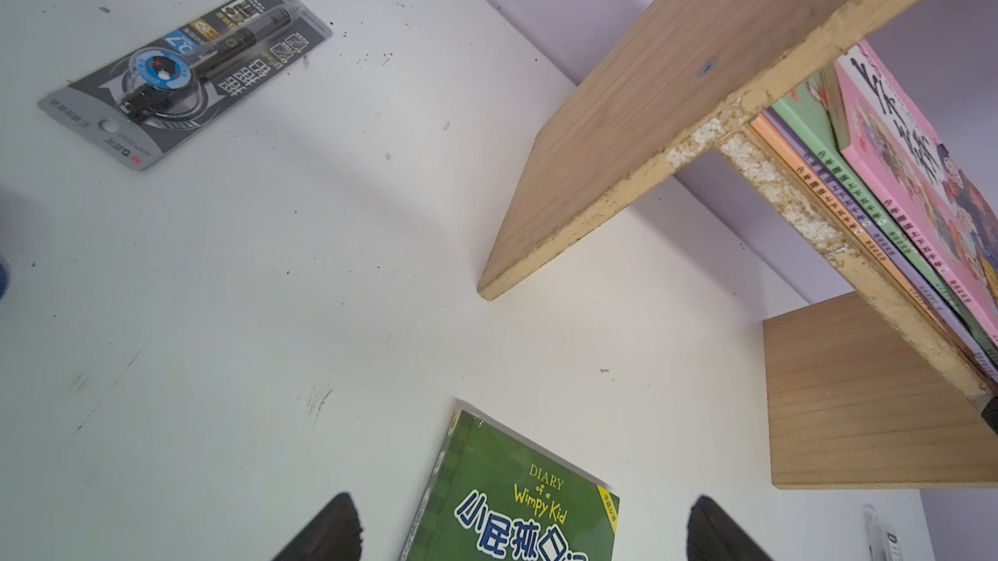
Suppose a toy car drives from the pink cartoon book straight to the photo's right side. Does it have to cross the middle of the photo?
No
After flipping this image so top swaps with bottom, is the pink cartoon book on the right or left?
Right
